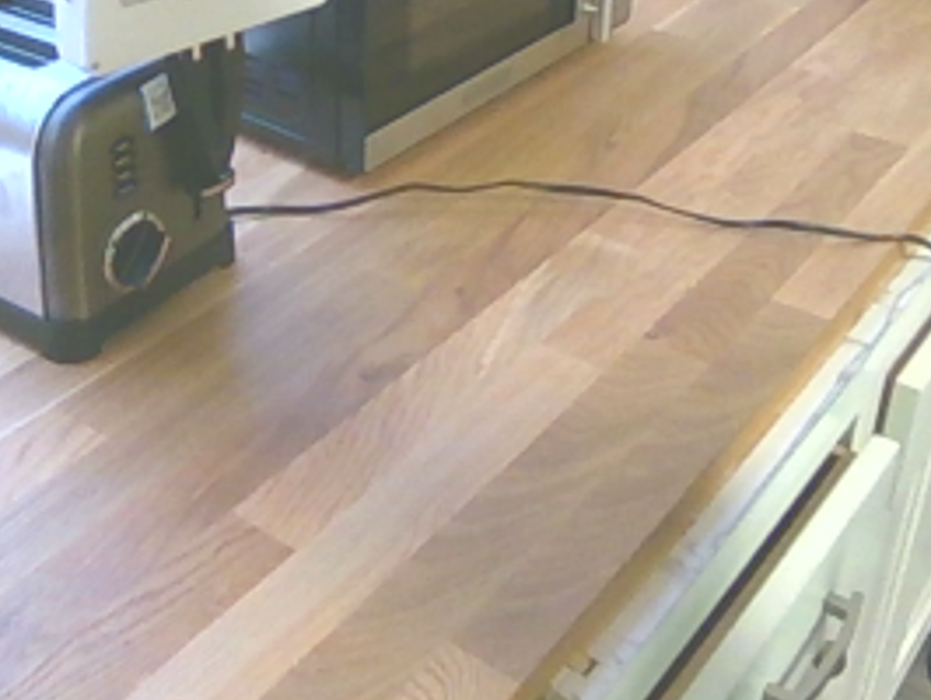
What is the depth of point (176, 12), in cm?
87.3
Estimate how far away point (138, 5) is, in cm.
85.2
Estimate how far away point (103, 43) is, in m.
0.843
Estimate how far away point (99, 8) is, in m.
0.834
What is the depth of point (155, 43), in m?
0.869
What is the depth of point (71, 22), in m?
0.838
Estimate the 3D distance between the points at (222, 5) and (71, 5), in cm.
10.4
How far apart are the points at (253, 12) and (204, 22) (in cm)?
3.9
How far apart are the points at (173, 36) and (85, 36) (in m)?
0.063
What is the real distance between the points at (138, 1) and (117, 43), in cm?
2.8
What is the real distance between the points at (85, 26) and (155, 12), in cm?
4.9
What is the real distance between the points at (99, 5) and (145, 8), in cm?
3.3
